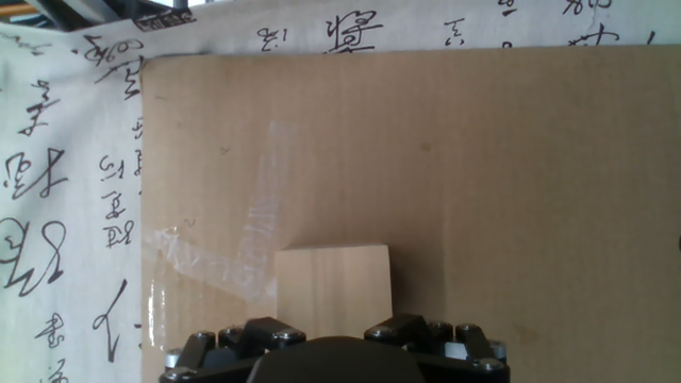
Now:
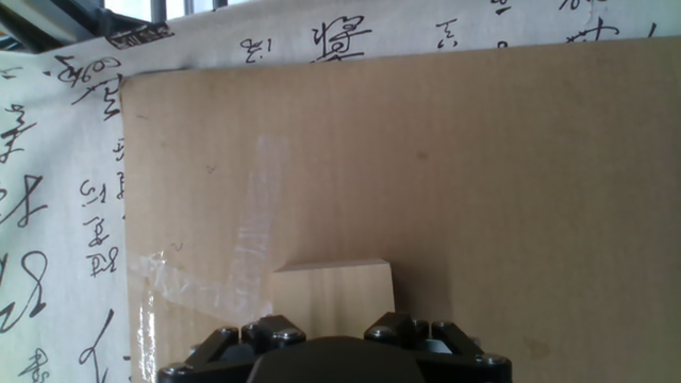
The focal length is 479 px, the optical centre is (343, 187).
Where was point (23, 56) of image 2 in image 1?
[54, 34]
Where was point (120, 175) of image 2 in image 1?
[138, 152]
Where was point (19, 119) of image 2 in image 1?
[44, 95]
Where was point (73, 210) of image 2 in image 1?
[92, 183]
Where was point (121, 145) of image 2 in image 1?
[140, 124]
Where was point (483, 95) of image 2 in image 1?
[487, 92]
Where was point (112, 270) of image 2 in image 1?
[127, 242]
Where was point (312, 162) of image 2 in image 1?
[320, 148]
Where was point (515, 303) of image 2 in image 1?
[507, 291]
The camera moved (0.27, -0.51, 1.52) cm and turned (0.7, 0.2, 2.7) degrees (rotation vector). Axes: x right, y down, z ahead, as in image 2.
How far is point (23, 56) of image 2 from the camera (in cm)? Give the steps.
In image 1: (54, 34)
Lens distortion: small
With the camera's turn undone = (54, 34) rotated by (-0.7, -0.2, -2.7) degrees = (46, 54)
Shift in x = 46 - 23 = 23 px
Pixels from centre = 46 - 343 = -297 px
Depth = (focal length × move right - pixels from centre × move ahead) / shift = (479 × 0.27 - (-297) × 1.52) / 23 = (129.33 - (-451.44)) / 23 = 580.77 / 23 = 25.3 cm
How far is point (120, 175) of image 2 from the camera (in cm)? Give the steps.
In image 1: (138, 152)
Lens distortion: small
With the camera's turn undone = (138, 152) rotated by (-0.7, -0.2, -2.7) degrees = (135, 168)
Shift in x = 135 - 120 = 15 px
Pixels from centre = 135 - 343 = -208 px
Depth = (focal length × move right - pixels from centre × move ahead) / shift = (479 × 0.27 - (-208) × 1.52) / 15 = (129.33 - (-316.16)) / 15 = 445.49 / 15 = 29.7 cm
